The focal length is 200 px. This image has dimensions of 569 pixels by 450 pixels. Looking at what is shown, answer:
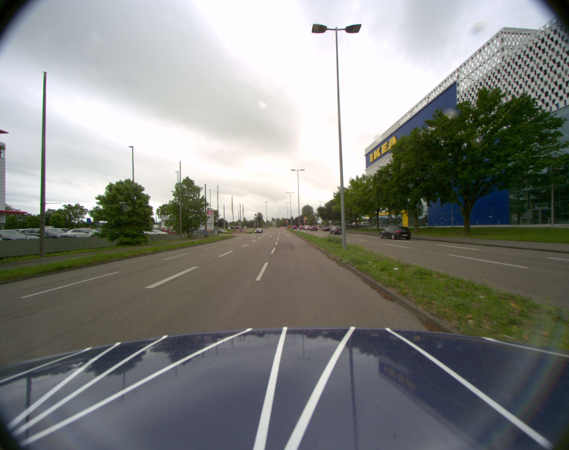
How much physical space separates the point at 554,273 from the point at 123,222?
2640 cm

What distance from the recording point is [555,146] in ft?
56.9

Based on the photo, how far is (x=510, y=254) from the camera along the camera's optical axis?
10.4 meters

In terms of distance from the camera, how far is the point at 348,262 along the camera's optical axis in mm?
7411

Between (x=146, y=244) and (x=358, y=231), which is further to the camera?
(x=358, y=231)

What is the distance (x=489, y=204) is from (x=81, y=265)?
172 feet

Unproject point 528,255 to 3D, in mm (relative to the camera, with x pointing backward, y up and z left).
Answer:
(-10049, -1436, -12188)

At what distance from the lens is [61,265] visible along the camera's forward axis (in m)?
9.38

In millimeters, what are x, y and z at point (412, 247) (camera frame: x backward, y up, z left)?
(-13754, -1368, -8727)

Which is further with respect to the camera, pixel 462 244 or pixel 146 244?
pixel 146 244

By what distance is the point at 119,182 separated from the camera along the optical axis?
19.8 m

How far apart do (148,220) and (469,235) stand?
111 ft

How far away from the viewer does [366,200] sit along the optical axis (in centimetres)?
4045

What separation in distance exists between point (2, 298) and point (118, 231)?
15.2 metres

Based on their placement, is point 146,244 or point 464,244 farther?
point 146,244

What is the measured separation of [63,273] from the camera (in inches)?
337

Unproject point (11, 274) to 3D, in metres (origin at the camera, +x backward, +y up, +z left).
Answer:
(-7.65, -1.82, 10.49)

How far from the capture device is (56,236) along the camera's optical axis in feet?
60.7

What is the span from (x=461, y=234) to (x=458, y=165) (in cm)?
830

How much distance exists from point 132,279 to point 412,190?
34664 millimetres

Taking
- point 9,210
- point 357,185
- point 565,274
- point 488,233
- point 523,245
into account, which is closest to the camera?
point 565,274

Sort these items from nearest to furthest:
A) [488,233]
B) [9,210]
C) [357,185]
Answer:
[488,233] < [357,185] < [9,210]

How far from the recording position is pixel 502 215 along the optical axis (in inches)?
1302
